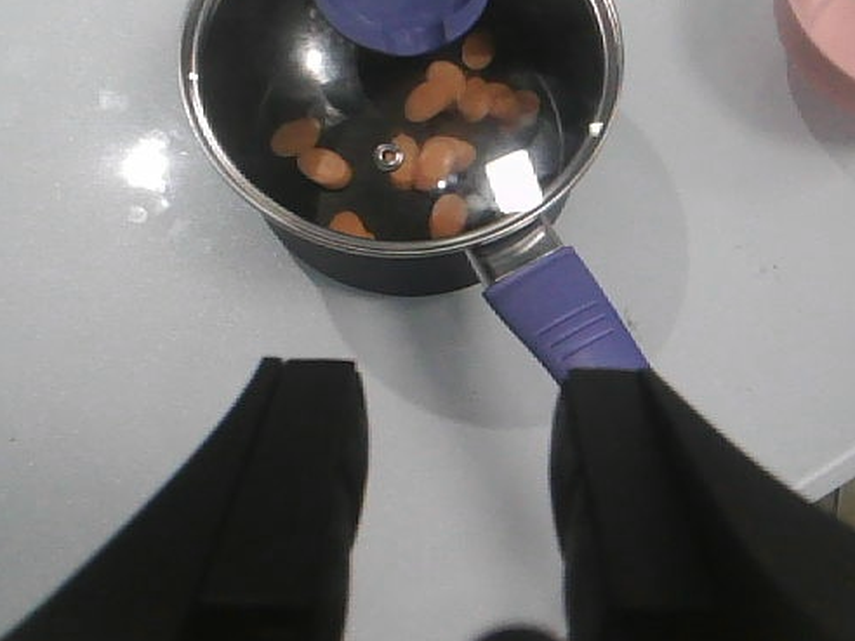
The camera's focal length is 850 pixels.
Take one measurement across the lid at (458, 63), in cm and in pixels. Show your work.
True span ≈ 16.7 cm
Edges: (183, 63), (619, 63)
Span in pixels = 619 - 183 = 436 px
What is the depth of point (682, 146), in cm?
41.9
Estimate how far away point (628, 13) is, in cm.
44.5
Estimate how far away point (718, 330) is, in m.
0.388
